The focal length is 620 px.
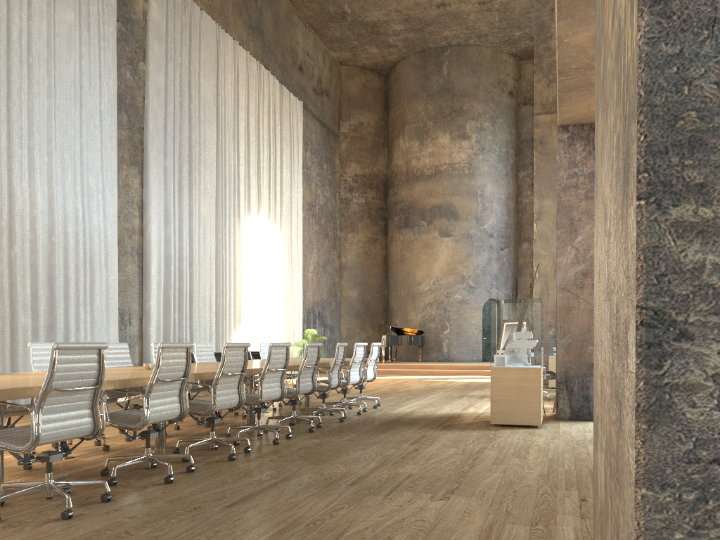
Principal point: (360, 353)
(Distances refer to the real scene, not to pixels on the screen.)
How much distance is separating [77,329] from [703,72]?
11137mm

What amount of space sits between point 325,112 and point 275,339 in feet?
30.4

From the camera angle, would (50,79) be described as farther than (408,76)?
No

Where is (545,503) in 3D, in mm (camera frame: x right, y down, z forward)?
(1169, 948, 3900)

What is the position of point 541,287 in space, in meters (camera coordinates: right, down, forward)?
(4.37, -1.59, 14.85)

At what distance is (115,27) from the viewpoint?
11.5 meters

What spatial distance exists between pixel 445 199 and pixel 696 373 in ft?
72.6

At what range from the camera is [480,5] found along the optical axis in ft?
63.4

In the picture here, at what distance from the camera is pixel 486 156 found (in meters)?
22.0

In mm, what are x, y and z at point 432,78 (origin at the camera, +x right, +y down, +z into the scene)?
(2581, -9853, 22127)

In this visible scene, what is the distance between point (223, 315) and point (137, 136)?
452 centimetres

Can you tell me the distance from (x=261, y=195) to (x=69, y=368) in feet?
45.9

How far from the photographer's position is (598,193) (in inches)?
63.8

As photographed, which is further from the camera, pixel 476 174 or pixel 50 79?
pixel 476 174

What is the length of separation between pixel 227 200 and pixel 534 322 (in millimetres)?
40933

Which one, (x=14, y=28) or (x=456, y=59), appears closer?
(x=14, y=28)

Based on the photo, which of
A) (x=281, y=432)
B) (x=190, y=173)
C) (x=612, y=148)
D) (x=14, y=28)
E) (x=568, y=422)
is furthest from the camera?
(x=190, y=173)

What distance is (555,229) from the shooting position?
14.7 metres

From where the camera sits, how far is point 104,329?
11.2 meters

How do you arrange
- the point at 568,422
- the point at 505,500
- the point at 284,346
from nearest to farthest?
the point at 505,500
the point at 284,346
the point at 568,422

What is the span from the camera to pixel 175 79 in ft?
43.1

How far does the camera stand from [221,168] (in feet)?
49.2

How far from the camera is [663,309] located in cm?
77
